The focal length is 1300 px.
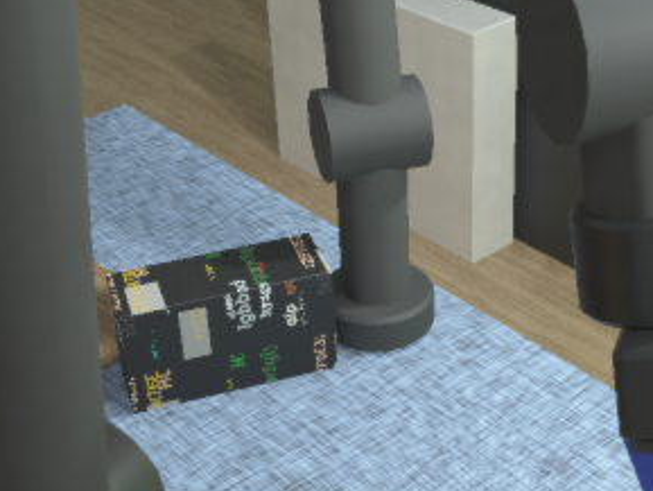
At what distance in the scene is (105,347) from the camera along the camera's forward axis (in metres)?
1.13

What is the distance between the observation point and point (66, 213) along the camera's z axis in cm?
53.3

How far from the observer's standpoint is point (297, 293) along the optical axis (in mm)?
1038

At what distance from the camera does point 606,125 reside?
1.718ft

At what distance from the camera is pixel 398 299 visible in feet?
3.62

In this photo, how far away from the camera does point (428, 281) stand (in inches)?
44.33

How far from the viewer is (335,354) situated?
108.0cm

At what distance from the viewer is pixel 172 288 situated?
1029 mm

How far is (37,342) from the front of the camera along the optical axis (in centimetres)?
55.6
